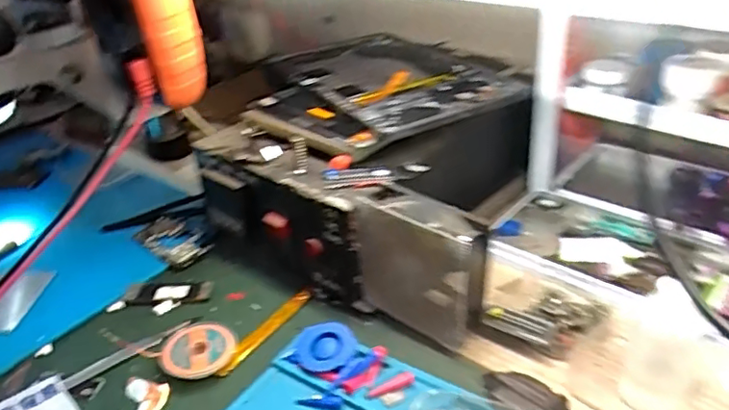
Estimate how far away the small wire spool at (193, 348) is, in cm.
38.4
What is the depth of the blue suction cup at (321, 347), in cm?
36.8
